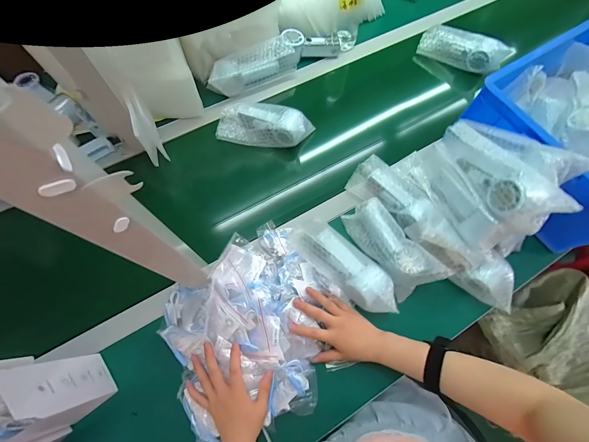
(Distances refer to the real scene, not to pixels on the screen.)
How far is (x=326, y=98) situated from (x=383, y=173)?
509 millimetres

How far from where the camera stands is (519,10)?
4.054 ft

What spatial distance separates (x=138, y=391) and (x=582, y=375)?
113.5 centimetres

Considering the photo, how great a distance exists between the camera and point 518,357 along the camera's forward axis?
742 mm

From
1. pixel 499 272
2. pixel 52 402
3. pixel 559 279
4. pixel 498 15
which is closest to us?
pixel 52 402

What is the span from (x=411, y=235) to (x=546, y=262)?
30.4 cm

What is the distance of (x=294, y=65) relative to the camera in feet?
2.211

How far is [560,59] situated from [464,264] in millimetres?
516

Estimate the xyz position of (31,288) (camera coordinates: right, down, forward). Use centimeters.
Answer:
(-69.3, 17.7, 73.7)

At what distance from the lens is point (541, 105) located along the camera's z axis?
1.727 feet

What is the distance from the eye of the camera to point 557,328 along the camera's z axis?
0.782 metres

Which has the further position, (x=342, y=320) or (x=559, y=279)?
(x=559, y=279)

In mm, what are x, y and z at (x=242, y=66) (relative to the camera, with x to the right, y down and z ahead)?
(-119, -352, 640)

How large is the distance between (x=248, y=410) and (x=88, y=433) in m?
0.286

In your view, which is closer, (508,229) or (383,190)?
(508,229)

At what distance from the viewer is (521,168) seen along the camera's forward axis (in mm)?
408

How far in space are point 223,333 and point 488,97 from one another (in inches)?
24.56

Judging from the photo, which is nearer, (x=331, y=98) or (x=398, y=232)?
(x=398, y=232)

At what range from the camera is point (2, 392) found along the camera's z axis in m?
0.287

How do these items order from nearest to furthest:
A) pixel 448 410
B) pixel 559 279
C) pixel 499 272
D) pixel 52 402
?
pixel 52 402, pixel 448 410, pixel 499 272, pixel 559 279

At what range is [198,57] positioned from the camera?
62.8 centimetres

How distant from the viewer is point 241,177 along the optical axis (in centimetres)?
88.3

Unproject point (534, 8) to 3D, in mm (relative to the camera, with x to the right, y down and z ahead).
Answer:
(1024, -904, 1197)
